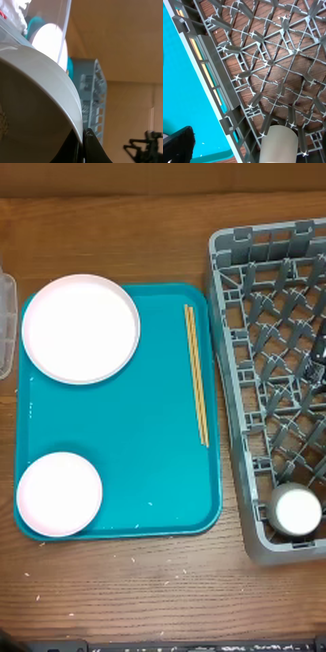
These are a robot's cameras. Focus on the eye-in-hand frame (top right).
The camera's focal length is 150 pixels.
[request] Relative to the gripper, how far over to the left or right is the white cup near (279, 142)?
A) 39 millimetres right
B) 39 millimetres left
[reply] A)
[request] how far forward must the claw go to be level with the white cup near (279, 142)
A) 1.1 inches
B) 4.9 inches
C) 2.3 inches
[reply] B)
